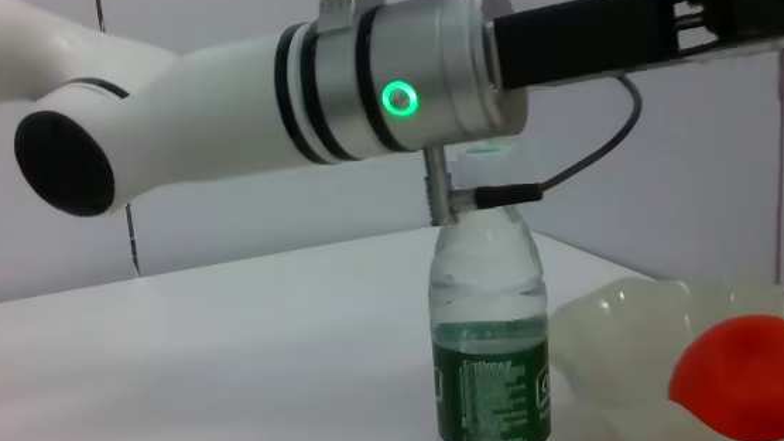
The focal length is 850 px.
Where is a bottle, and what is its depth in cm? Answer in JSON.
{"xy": [486, 286], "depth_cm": 41.6}
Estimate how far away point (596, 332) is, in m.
0.539
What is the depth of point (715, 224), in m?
0.688
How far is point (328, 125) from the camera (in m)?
0.350
